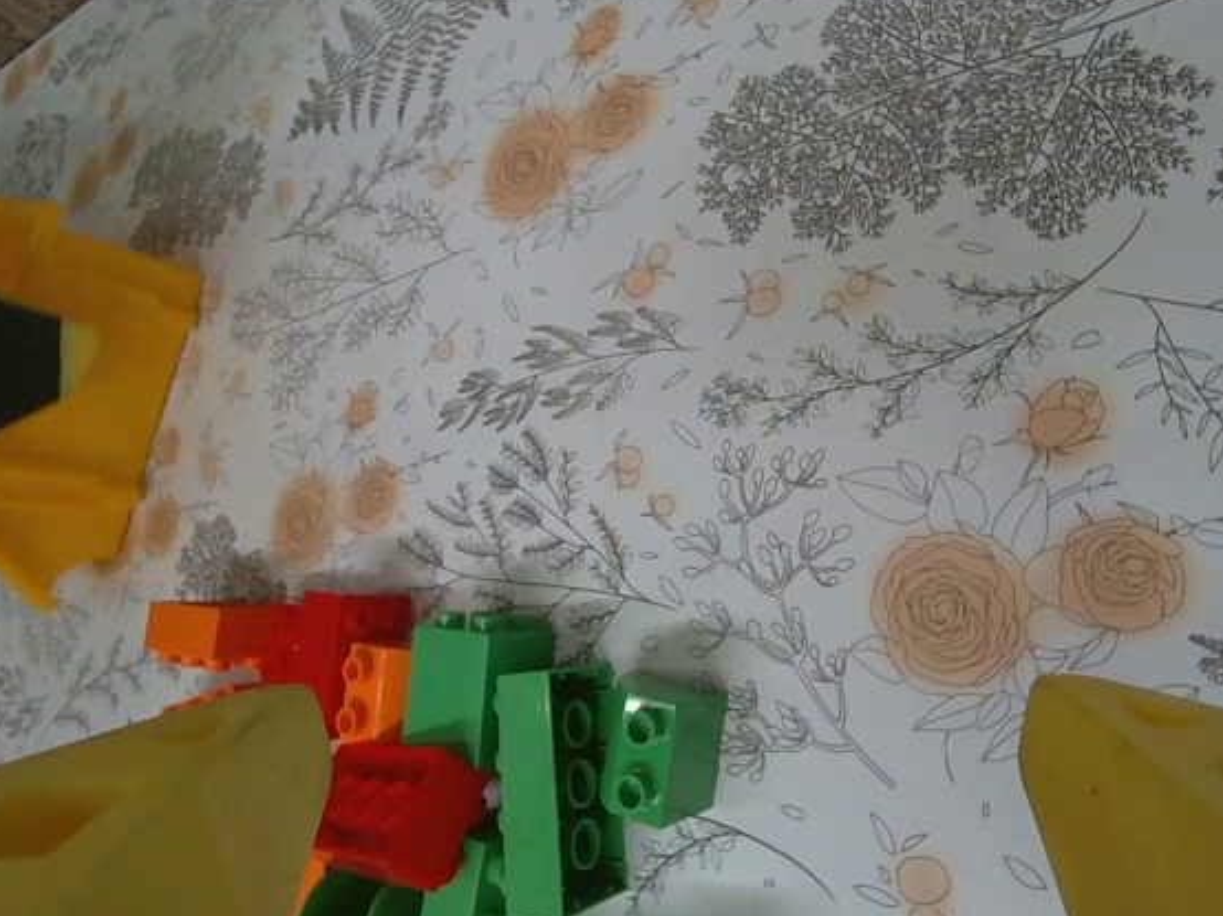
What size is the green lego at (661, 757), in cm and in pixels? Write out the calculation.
Physical span: about 3.6 cm
Edge pixels: (654, 826), (669, 681)
Apparent span = sqrt((669 - 654)^2 + (826 - 681)^2) = 146 px
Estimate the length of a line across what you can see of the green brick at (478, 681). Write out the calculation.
Physical span: about 4.1 cm
Edge pixels: (470, 761), (486, 615)
Apparent span = sqrt((486 - 470)^2 + (761 - 615)^2) = 147 px
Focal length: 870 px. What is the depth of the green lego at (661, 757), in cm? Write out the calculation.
Distance from the camera = focal length * physical span / apparent span = 870 * 3.6 / 146 = 21.5 cm
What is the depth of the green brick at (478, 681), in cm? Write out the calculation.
Distance from the camera = focal length * physical span / apparent span = 870 * 4.1 / 147 = 24.3 cm
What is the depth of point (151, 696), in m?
0.39
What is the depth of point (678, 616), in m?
0.26
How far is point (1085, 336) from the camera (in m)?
0.21
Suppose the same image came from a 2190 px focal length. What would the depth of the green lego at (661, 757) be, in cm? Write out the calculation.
Distance from the camera = focal length * physical span / apparent span = 2190 * 3.6 / 146 = 54.0 cm
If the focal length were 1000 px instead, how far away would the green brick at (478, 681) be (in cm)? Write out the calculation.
Distance from the camera = focal length * physical span / apparent span = 1000 * 4.1 / 147 = 27.9 cm
